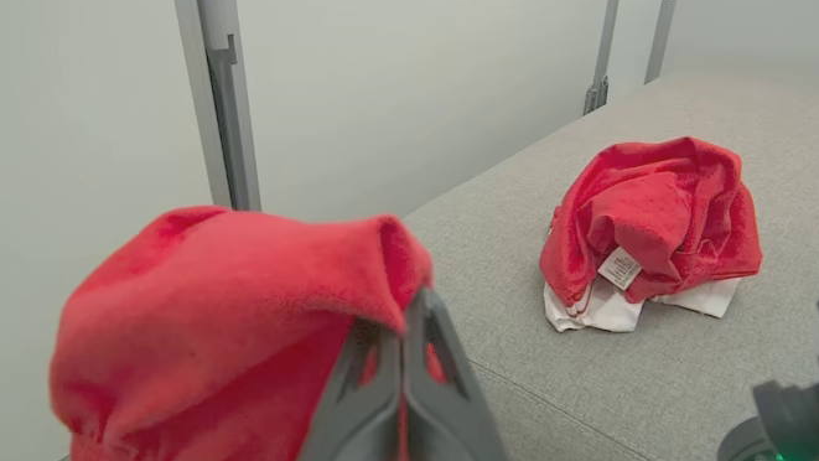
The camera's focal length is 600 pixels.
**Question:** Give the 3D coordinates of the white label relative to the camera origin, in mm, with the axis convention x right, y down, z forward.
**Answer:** 157, 0, 460

